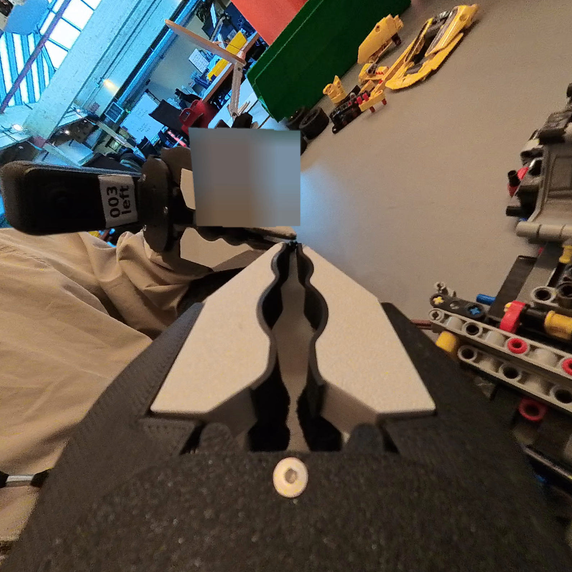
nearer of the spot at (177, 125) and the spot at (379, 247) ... The spot at (379, 247)
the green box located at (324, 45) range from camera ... 46.1 cm
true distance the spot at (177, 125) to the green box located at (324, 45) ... 307.2 cm
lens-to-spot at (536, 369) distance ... 10.2 cm
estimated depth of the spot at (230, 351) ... 8.0 cm
